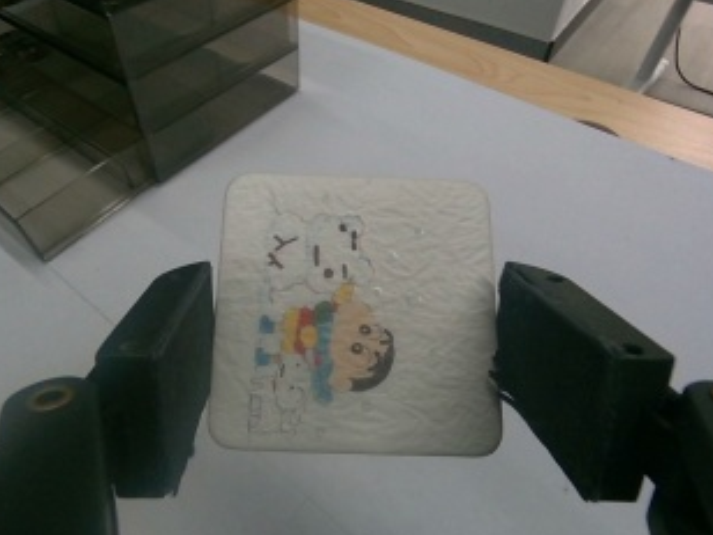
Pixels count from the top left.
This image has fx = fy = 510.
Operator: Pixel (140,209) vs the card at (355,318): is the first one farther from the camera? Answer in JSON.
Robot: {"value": true}
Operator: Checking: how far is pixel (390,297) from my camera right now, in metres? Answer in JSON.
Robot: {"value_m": 0.097}
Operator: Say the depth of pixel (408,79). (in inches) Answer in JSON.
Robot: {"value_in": 14.8}
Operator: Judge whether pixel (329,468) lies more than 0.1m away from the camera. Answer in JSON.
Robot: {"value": true}
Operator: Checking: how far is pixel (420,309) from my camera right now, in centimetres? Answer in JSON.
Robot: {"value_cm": 9.7}
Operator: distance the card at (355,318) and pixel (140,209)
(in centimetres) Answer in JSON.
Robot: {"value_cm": 22.9}
